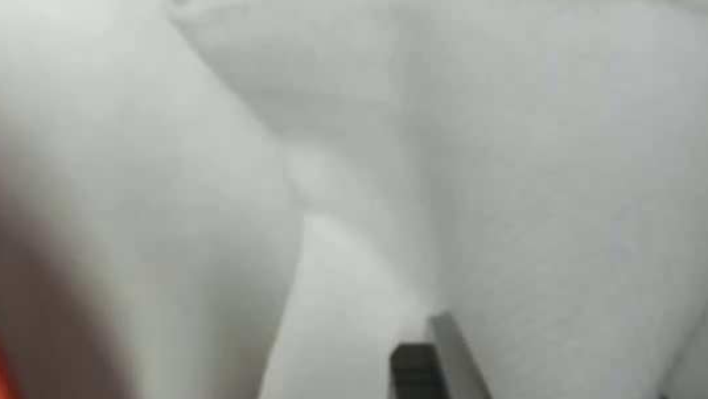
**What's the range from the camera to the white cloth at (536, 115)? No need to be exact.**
6 inches

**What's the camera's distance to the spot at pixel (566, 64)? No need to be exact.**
6 inches

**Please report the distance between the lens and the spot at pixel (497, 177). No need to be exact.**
6 inches

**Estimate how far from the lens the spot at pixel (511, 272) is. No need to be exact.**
6 inches

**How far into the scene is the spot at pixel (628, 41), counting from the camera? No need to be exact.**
5 inches

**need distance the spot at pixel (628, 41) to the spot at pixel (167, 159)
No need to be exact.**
4 inches

